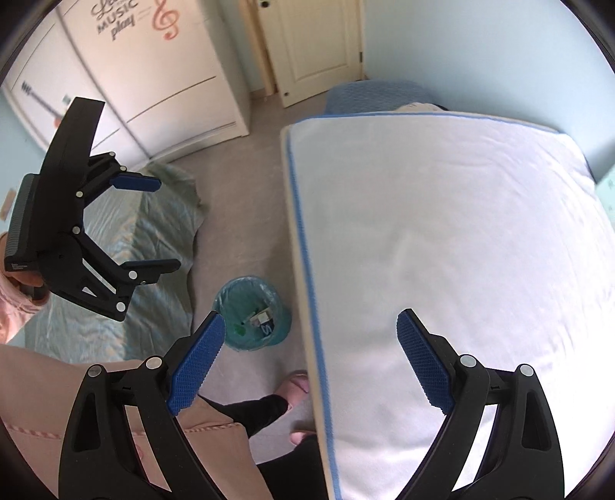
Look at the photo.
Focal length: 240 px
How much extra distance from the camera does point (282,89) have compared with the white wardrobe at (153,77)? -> approx. 0.515 m
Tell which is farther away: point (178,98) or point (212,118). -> point (212,118)
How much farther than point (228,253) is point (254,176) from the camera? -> approx. 0.189 m
